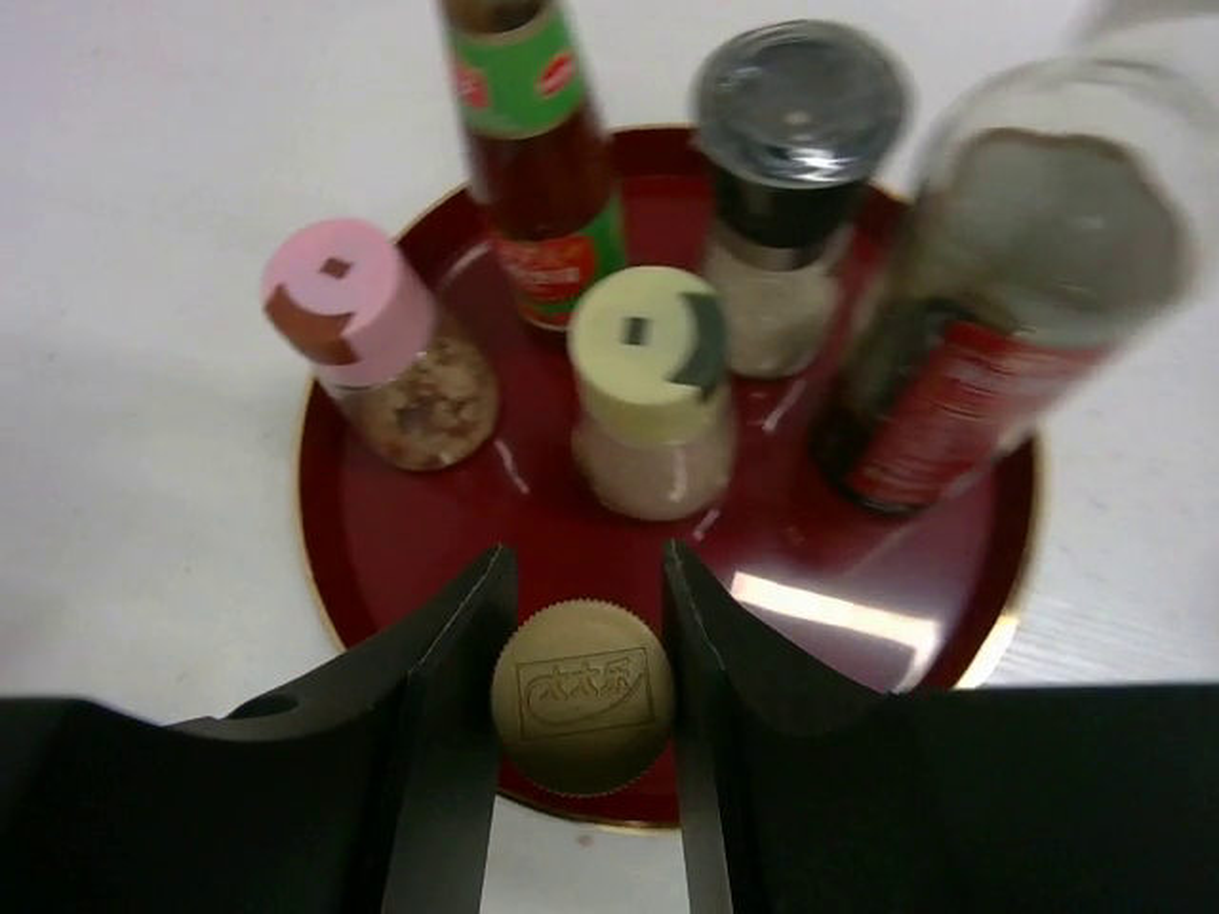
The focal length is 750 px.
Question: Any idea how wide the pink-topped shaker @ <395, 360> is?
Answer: About 0.050 m

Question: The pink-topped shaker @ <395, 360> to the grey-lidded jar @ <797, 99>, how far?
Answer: About 0.150 m

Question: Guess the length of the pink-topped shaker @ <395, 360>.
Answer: About 0.111 m

